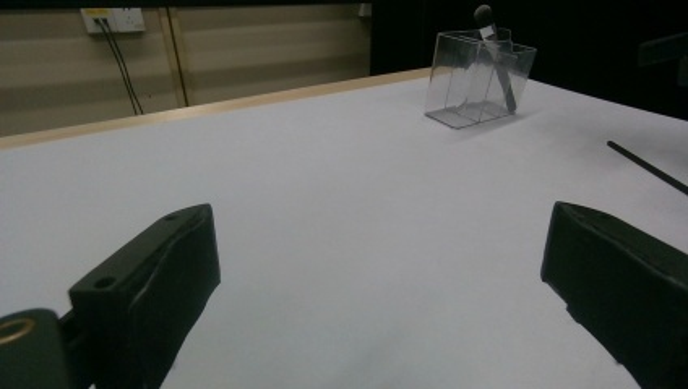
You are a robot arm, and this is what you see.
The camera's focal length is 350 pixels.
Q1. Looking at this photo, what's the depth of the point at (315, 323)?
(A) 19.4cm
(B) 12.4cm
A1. A

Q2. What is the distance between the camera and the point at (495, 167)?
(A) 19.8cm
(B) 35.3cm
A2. B

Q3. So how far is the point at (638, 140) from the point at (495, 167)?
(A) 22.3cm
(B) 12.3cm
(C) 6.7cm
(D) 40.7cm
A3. A

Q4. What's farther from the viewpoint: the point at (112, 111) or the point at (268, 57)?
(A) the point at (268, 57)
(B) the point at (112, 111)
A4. A

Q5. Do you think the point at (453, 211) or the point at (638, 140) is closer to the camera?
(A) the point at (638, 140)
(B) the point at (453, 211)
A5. B

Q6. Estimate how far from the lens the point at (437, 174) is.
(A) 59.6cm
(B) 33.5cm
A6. B

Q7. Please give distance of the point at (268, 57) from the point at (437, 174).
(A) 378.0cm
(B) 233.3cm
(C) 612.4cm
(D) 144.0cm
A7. D

